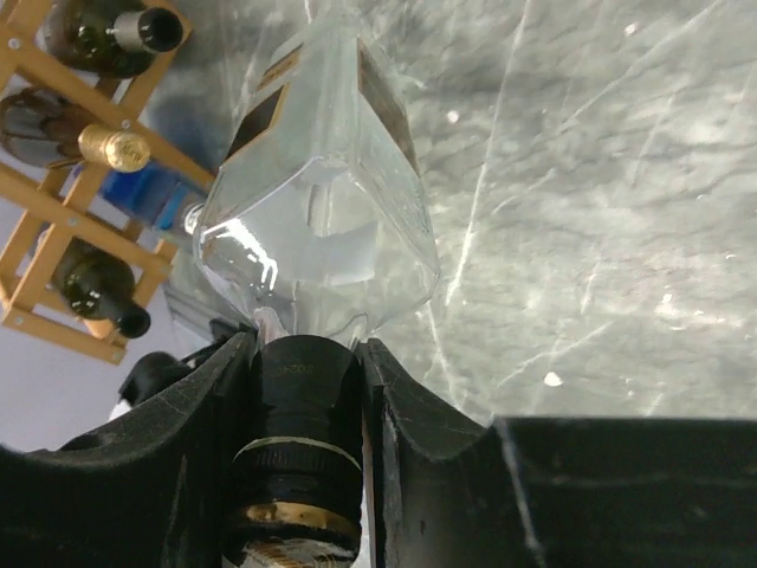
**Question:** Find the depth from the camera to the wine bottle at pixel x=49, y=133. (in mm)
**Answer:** 440 mm

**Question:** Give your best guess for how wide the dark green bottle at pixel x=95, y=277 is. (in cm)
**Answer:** 6.3 cm

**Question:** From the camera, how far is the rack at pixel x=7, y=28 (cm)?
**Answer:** 40.0 cm

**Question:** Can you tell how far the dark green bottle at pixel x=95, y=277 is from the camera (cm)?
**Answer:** 49.9 cm

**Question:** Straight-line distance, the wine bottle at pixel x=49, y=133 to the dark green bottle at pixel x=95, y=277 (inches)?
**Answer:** 5.4 in

